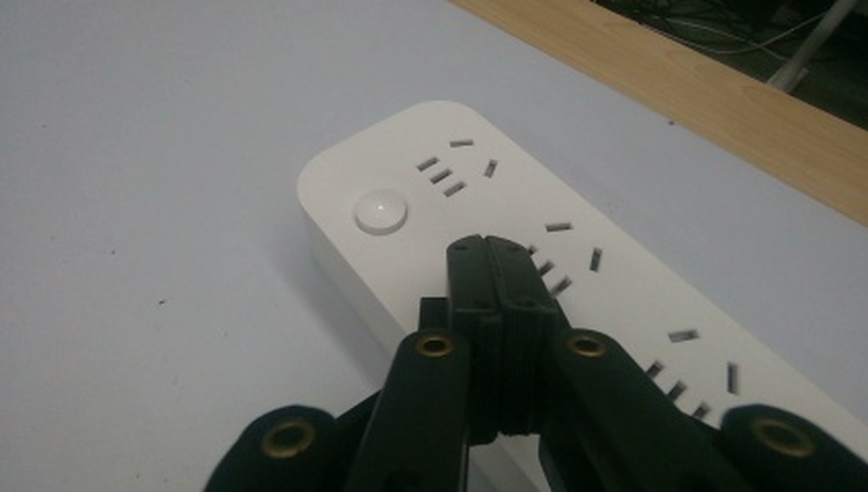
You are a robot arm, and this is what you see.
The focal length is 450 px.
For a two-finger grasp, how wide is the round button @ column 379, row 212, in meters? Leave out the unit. 0.015
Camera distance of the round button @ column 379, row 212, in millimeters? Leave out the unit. 127
